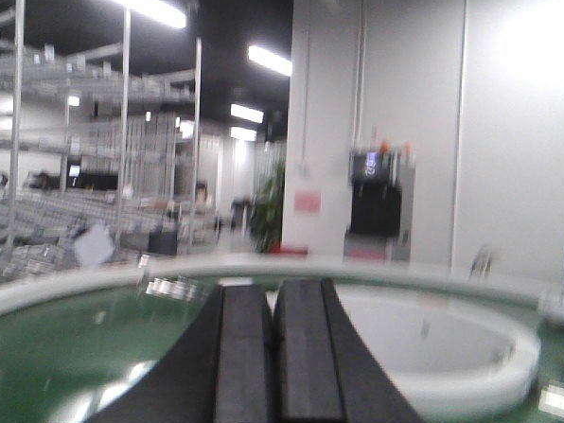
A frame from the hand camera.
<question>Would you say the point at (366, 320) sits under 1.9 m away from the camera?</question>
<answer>Yep</answer>
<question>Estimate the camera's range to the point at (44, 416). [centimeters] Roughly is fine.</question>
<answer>58 cm</answer>
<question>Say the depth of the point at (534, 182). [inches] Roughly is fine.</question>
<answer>130 in</answer>
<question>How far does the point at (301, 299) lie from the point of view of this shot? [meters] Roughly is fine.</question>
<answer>0.11 m</answer>
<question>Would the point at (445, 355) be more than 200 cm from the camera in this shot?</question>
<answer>Nope</answer>
